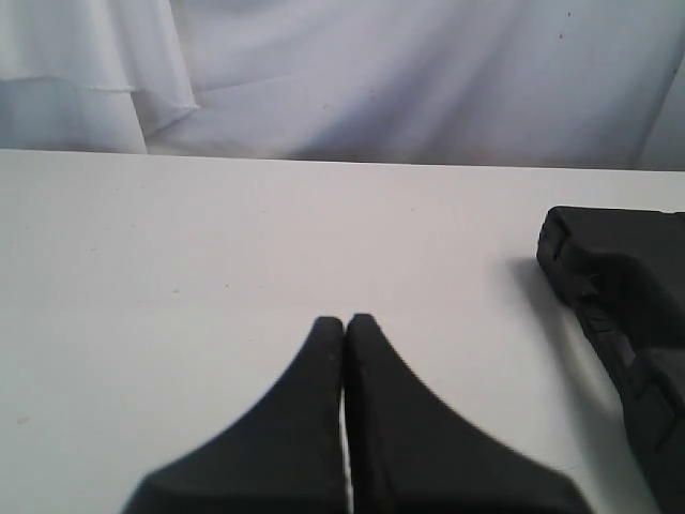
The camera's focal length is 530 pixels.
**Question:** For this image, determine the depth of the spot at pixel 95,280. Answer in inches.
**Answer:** 18.3 in

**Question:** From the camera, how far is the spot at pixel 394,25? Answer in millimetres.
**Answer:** 759 mm

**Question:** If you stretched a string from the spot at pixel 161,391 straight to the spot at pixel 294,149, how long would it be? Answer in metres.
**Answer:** 0.550 m

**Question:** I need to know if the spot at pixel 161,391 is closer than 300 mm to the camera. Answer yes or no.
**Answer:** no

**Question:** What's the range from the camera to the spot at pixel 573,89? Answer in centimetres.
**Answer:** 82.4 cm

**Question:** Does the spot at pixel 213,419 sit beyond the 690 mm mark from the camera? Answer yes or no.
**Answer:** no

